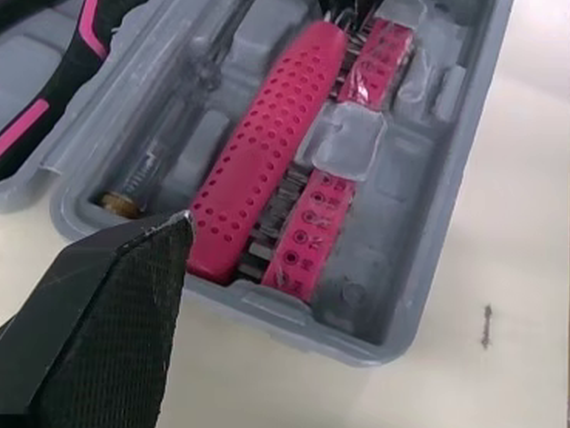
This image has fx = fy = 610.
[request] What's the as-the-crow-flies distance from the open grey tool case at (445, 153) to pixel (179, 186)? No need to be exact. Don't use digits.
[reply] Ninety-four millimetres
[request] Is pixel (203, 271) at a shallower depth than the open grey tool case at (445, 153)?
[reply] Yes
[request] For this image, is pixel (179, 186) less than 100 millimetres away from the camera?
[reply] No
